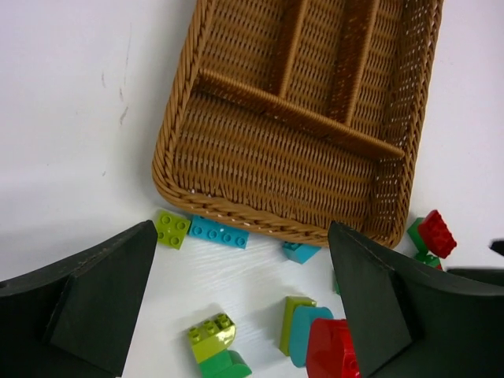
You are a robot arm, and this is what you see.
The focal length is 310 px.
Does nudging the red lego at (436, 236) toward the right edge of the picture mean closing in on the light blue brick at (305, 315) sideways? no
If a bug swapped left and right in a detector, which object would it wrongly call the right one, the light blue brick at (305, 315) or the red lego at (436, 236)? the light blue brick
